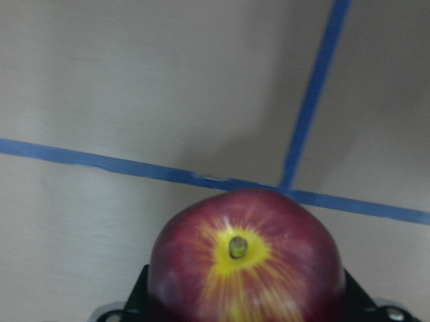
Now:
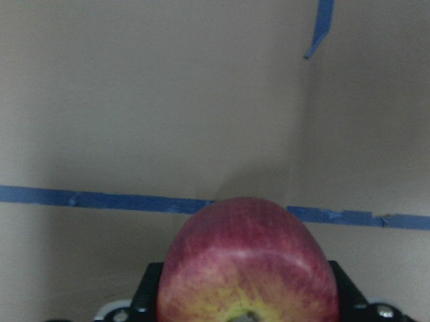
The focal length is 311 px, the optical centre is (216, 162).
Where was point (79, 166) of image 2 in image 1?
out of view
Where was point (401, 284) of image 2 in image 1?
out of view
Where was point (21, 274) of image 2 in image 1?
[392, 271]
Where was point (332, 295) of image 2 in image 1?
on the gripper
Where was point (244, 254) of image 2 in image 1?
out of view
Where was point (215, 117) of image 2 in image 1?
out of view
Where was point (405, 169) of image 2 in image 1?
out of view
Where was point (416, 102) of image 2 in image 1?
out of view
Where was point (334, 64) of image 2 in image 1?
out of view
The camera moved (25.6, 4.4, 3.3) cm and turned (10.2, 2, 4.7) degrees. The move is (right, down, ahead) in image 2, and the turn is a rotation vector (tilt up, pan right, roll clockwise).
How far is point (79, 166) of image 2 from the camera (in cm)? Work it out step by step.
Match in image 1: out of view, so can't triangulate
Depth by eye ≈ 18.7 cm
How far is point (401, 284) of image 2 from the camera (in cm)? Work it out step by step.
Match in image 1: out of view, so can't triangulate
Depth by eye ≈ 21.5 cm
